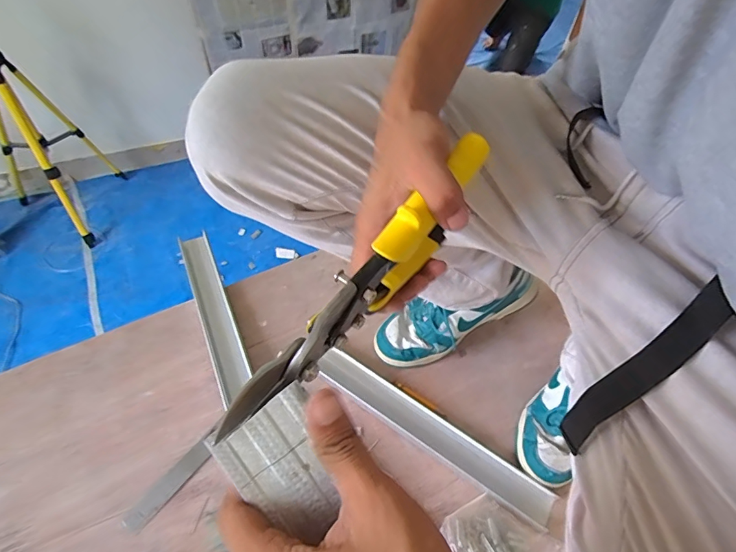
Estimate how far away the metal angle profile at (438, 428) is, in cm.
63.1
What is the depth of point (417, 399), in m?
0.665
